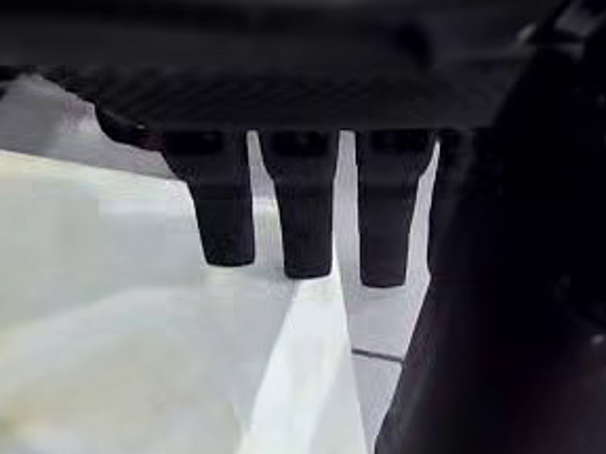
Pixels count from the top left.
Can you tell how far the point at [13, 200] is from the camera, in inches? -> It's about 9.9 in away.
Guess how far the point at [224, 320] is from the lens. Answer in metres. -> Its depth is about 0.203 m.
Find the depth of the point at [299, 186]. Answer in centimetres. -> I'd estimate 14.0 cm.
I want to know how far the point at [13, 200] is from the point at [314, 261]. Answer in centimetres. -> Roughly 12.5 cm in a straight line.
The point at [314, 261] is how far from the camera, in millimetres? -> Looks like 186 mm.
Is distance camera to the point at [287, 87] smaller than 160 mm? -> yes
